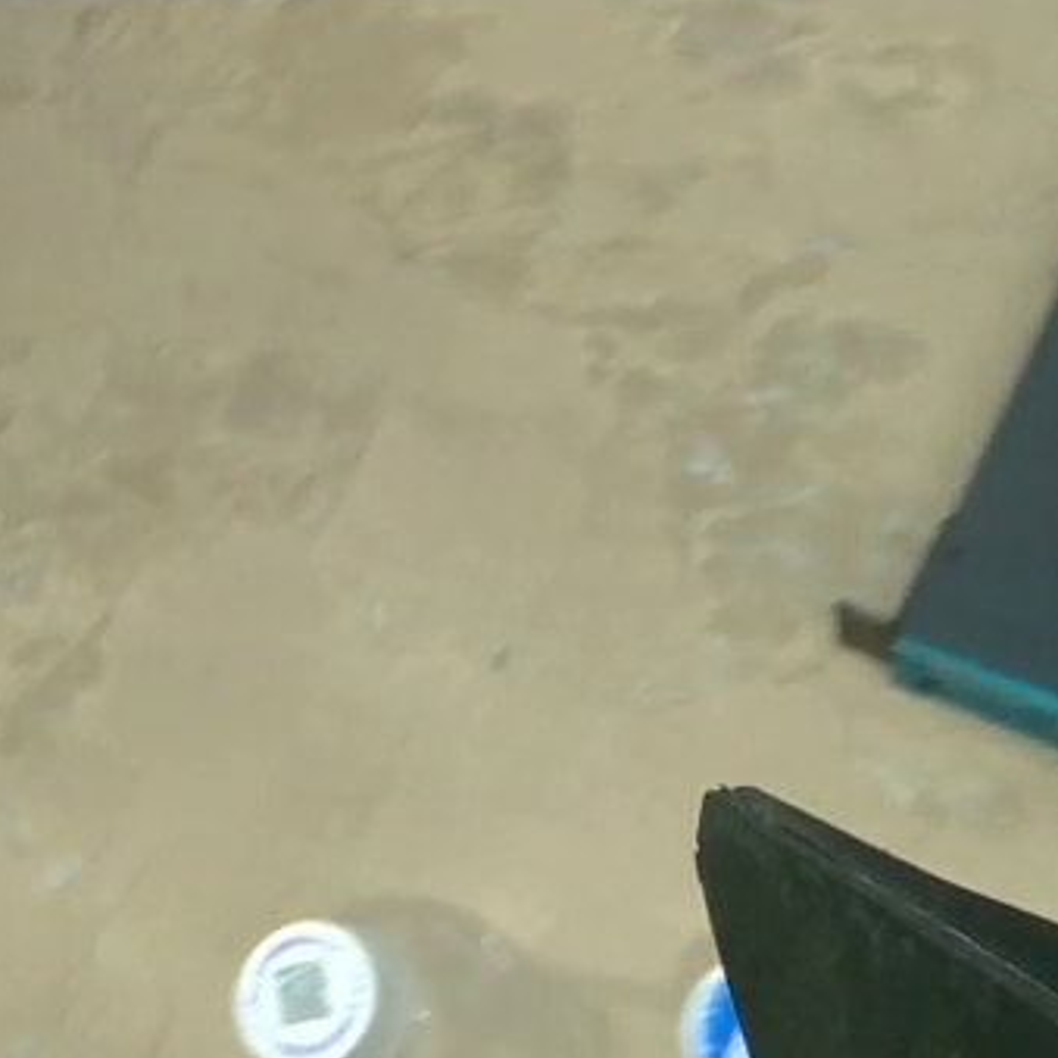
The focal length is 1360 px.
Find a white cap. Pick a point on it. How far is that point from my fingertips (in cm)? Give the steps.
Where the fingertips would meet: pixel (307, 834), depth ≈ 14.6 cm
White cap: pixel (310, 975), depth ≈ 26.9 cm
Forward = object depth - fingertip depth = 26.9 - 14.6 = 12.3 cm
Right of the fingertips ≈ -0.1 cm
Down from the fingertips ≈ 5.9 cm
Distance = √(forward² + right² + down²) = √(12.3² + (-0.1)² + 5.9²) = 13.6 cm
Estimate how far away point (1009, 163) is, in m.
0.521
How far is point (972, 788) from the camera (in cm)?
43.7
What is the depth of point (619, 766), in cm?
47.9
